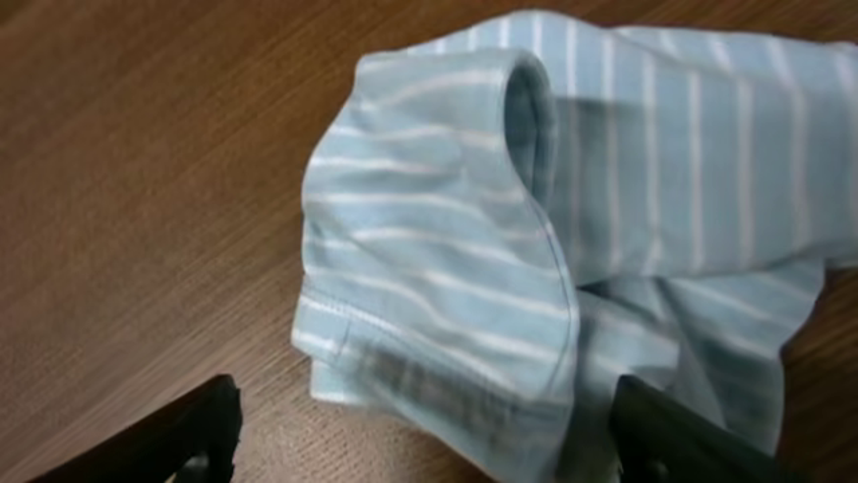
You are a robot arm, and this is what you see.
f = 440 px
[request] What is the lateral distance, with direction, from the gripper tips to the pale-blue garment @ (579, 200)?
[reply] The sideways correction needed to align the end effector with the pale-blue garment @ (579, 200) is 1.7 in to the right.
[request] What distance along the pointing axis separates the jaws from the pale-blue garment @ (579, 200)?
[reply] Along the tool axis, the pale-blue garment @ (579, 200) sits beyond the tool tip by 1.8 in.
[request] Please report the up or down distance, in the wrist camera image, between the gripper's pointing line and the pale-blue garment @ (579, 200).
[reply] The vertical component of the pale-blue garment @ (579, 200)'s offset from the gripper axis, in the wrist image, is 1.1 in up.
